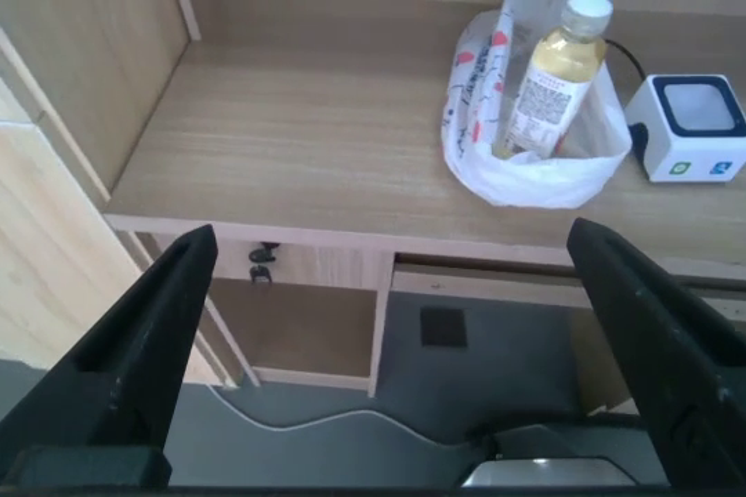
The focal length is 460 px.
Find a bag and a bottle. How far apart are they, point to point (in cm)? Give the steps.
Bag: at (558, 181), depth ~ 42.3 cm
Bottle: at (571, 49), depth ~ 41.1 cm
Gap in the image plane ~ 11.9 cm
Depth gap = 42.3 - 41.1 = 1.2 cm
Distance = sqrt(gap in the image plane**2 + depth gap**2) = sqrt(11.9**2 + 1.2**2) = 12.0 cm
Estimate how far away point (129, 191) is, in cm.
50.7
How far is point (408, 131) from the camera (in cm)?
56.2
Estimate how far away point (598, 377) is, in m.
1.003
